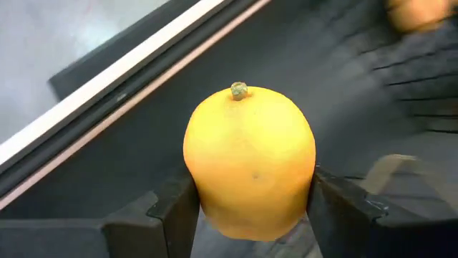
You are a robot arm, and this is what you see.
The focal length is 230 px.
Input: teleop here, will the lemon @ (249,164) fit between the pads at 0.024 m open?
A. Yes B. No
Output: B.
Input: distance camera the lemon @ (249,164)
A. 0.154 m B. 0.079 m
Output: B.
